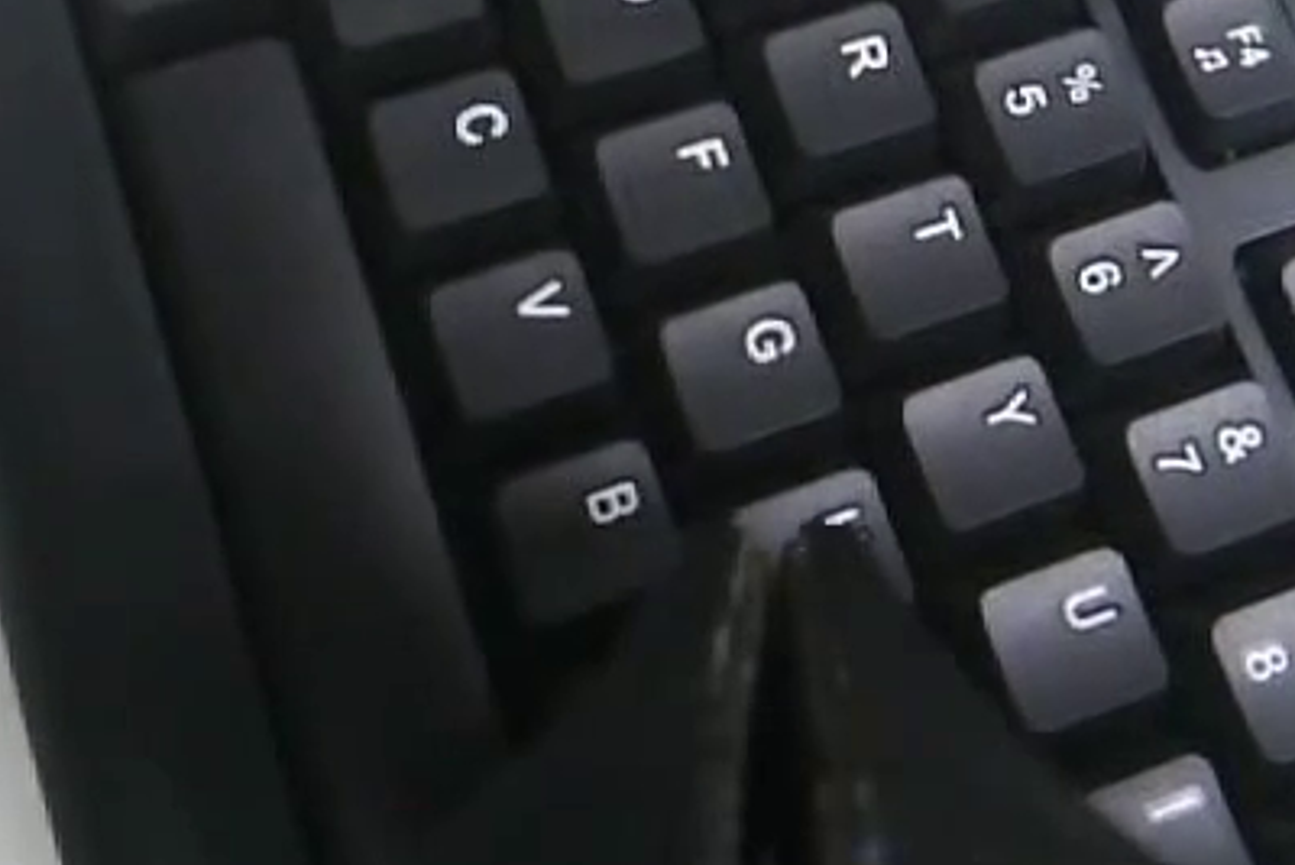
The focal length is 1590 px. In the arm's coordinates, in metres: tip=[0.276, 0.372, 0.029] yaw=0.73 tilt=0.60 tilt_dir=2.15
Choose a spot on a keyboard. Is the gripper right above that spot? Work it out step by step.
Keyboard: at (564, 66)
Where the gripper would land: (732, 717)
Gap right in the image ≈ -0.017 m
Gap up in the image ≈ 0.060 m
Image right, in the arm's axes = (cos(yaw), sin(yaw)) = (cos(0.73), sin(0.73)) = (0.745, 0.667)
Image up, in the arm's axes = (-sin(yaw), cos(yaw)) = (-0.667, 0.745)
Move = gap right * image right + gap up * image up = -0.017 * (0.745, 0.667) + 0.060 * (-0.667, 0.745) = (-0.053, 0.033) m
Goal = tip + move = (0.276, 0.372) + (-0.053, 0.033) = (0.223, 0.405) m
Length of the move = sqrt((-0.053)^2 + 0.033^2) = 0.062 m
Lined up (within 0.02 m)? 0.062 >= 0.02, so no
